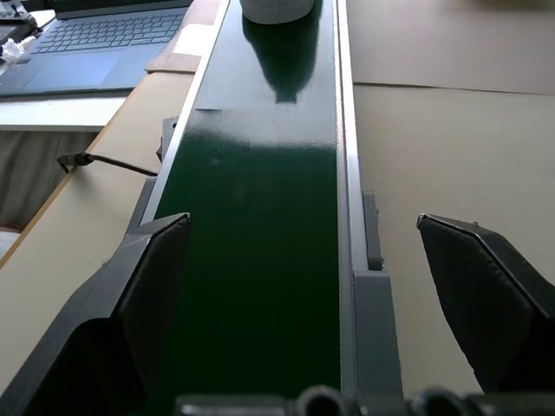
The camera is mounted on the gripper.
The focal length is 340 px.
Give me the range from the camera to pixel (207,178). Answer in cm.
Maybe 17 cm.
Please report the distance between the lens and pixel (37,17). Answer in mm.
That's 608 mm.
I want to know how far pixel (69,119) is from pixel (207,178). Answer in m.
Roughly 0.33 m in a straight line.
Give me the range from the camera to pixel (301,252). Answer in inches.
6 in from the camera.
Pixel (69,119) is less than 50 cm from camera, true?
yes
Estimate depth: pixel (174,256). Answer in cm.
It's 9 cm away.
